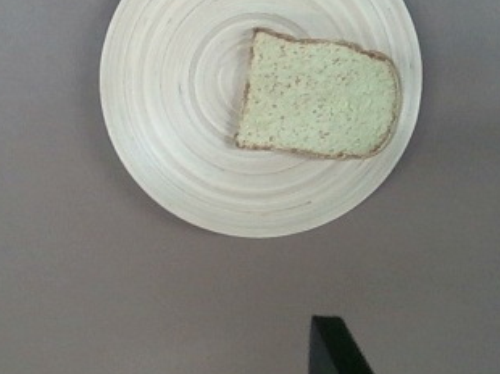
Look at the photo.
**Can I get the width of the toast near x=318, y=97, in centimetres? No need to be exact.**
14 centimetres

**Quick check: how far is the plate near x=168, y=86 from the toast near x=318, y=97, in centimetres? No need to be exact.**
14 centimetres

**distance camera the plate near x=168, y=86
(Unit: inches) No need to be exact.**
24 inches

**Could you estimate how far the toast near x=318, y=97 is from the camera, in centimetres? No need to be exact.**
59 centimetres

